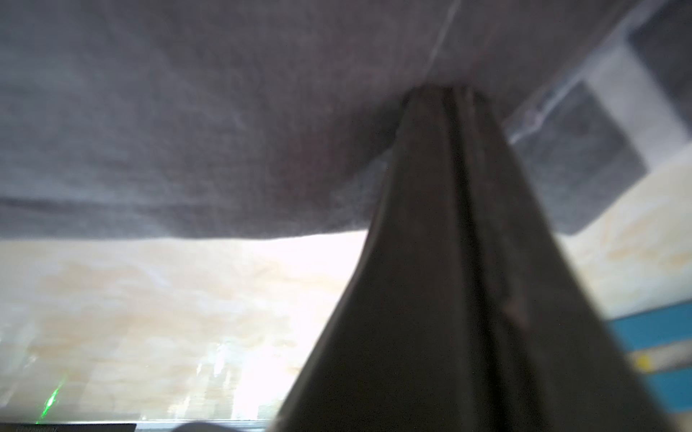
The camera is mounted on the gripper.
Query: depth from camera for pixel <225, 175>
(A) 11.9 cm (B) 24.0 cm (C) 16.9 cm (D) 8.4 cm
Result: D
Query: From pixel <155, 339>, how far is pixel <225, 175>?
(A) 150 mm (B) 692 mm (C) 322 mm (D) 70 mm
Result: A
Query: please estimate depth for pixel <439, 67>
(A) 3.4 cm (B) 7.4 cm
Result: B
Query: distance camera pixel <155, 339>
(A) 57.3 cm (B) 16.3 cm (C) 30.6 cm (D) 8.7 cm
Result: B
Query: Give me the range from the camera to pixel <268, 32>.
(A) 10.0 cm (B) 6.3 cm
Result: B
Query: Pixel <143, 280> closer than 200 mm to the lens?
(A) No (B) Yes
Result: B
